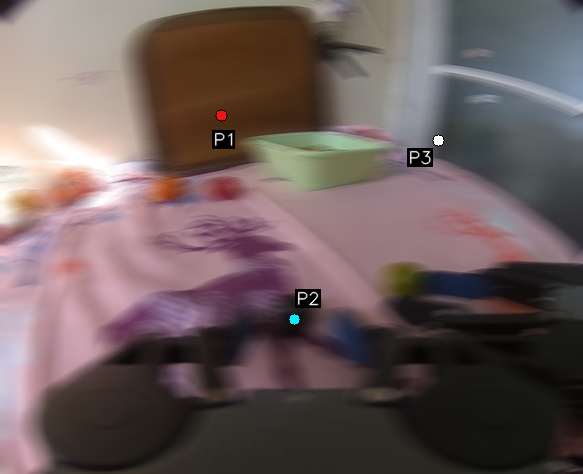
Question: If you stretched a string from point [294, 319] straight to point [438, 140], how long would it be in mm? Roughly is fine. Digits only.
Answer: 685

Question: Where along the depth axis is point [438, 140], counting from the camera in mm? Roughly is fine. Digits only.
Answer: 614

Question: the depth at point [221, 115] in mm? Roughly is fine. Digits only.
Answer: 459

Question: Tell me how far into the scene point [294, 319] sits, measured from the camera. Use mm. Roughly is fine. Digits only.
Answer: 149

